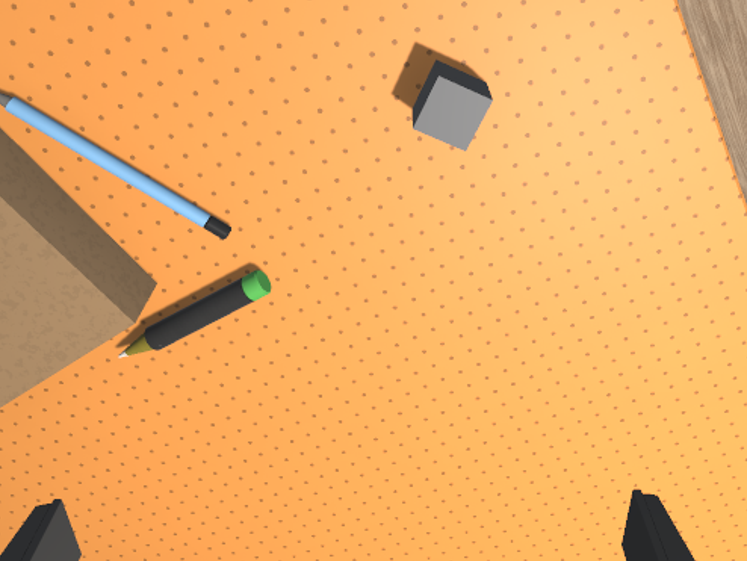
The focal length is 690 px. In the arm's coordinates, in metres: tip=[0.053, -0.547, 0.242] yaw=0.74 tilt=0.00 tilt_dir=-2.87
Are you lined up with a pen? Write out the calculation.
Pen: at (111, 164)
Spot straight below the gripper: (383, 71)
Gap right in the image: about -0.146 m
Gap up in the image: about -0.046 m
Image right, in the arm's axes = (cos(yaw), sin(yaw)) = (cos(0.74), sin(0.74)) = (0.738, 0.674)
Image up, in the arm's axes = (-sin(yaw), cos(yaw)) = (-0.674, 0.738)
Move = gap right * image right + gap up * image up = -0.146 * (0.738, 0.674) + (-0.046) * (-0.674, 0.738) = (-0.077, -0.132) m
Target = tip + move = (0.053, -0.547) + (-0.077, -0.132) = (-0.024, -0.679) m
Distance to move = sqrt((-0.077)^2 + (-0.132)^2) = 0.153 m
Lined up (within 0.02 m)? 0.153 >= 0.02, so no
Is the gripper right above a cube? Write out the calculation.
Cube: at (451, 106)
Spot straight below the gripper: (383, 71)
Gap right in the image: about 0.032 m
Gap up in the image: about -0.009 m
Image right, in the arm's axes = (cos(yaw), sin(yaw)) = (cos(0.74), sin(0.74)) = (0.738, 0.674)
Image up, in the arm's axes = (-sin(yaw), cos(yaw)) = (-0.674, 0.738)
Move = gap right * image right + gap up * image up = 0.032 * (0.738, 0.674) + (-0.009) * (-0.674, 0.738) = (0.030, 0.015) m
Target = tip + move = (0.053, -0.547) + (0.030, 0.015) = (0.083, -0.532) m
Distance to move = sqrt(0.030^2 + 0.015^2) = 0.034 m
Lined up (within 0.02 m)? 0.034 >= 0.02, so no
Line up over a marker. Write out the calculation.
Marker: at (201, 313)
Spot straight below the gripper: (383, 71)
Gap right in the image: about -0.110 m
Gap up in the image: about -0.138 m
Image right, in the arm's axes = (cos(yaw), sin(yaw)) = (cos(0.74), sin(0.74)) = (0.738, 0.674)
Image up, in the arm's axes = (-sin(yaw), cos(yaw)) = (-0.674, 0.738)
Move = gap right * image right + gap up * image up = -0.110 * (0.738, 0.674) + (-0.138) * (-0.674, 0.738) = (0.012, -0.176) m
Target = tip + move = (0.053, -0.547) + (0.012, -0.176) = (0.065, -0.723) m
Distance to move = sqrt(0.012^2 + (-0.176)^2) = 0.176 m
Already lined up (within 0.02 m)? 0.176 >= 0.02, so no
